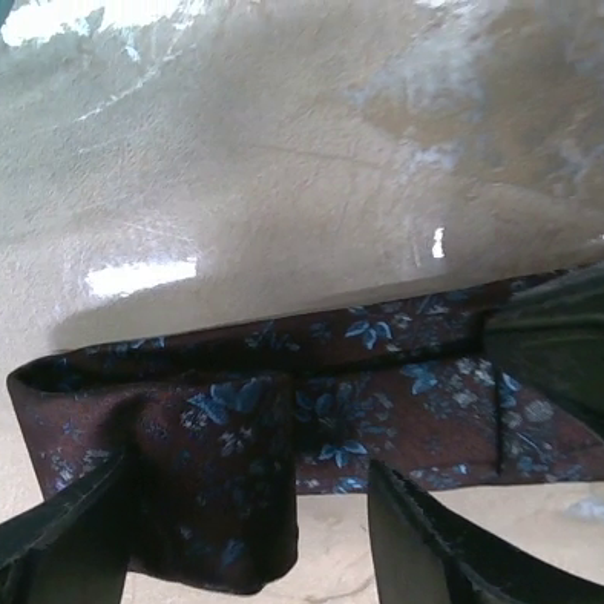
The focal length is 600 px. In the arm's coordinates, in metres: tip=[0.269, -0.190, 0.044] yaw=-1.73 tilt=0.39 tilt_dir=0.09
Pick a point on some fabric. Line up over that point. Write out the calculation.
Fabric: at (241, 417)
Going straight down, the gripper lands at: (251, 471)
Gap right in the picture ≈ 0.000 m
Gap up in the picture ≈ 0.021 m
Picture right, in the arm's axes = (cos(yaw), sin(yaw)) = (cos(-1.73), sin(-1.73)) = (-0.159, -0.987)
Picture up, in the arm's axes = (-sin(yaw), cos(yaw)) = (0.987, -0.159)
Move = gap right · picture right + gap up · picture up = 0.000 · (-0.159, -0.987) + 0.021 · (0.987, -0.159) = (0.021, -0.003) m
Target = tip + move = (0.269, -0.190) + (0.021, -0.003) = (0.290, -0.193) m
Distance to move = √(0.021² + (-0.003)²) = 0.021 m
Already lined up (within 0.02 m)? 0.021 ≥ 0.02, so no
